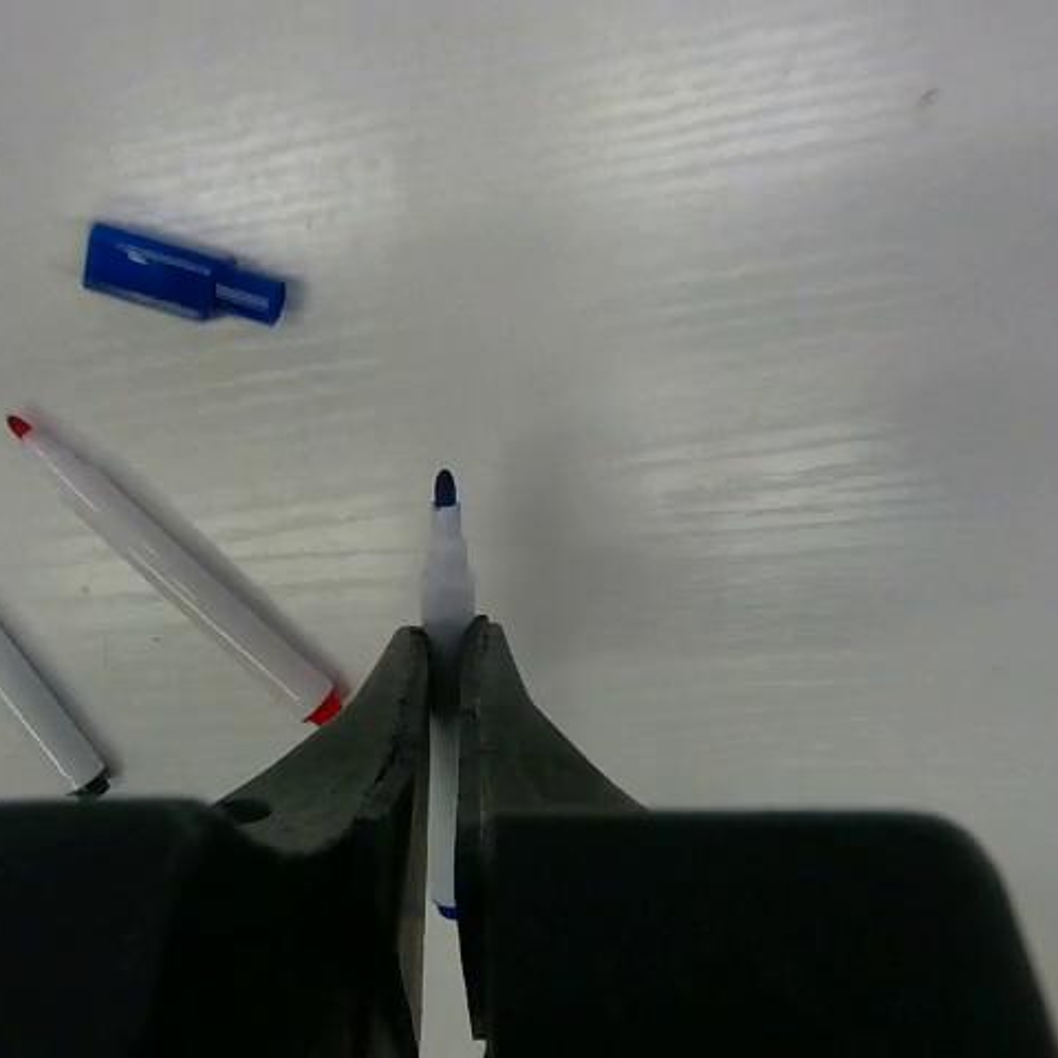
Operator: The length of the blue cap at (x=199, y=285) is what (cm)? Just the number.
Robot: 3.4
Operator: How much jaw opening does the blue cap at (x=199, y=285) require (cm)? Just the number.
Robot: 1.2
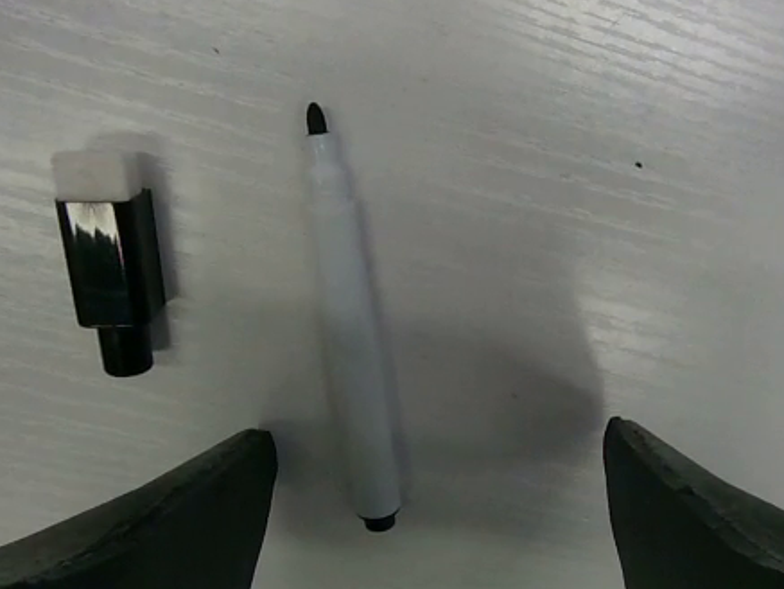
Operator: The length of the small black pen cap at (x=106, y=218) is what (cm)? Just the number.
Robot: 4.0
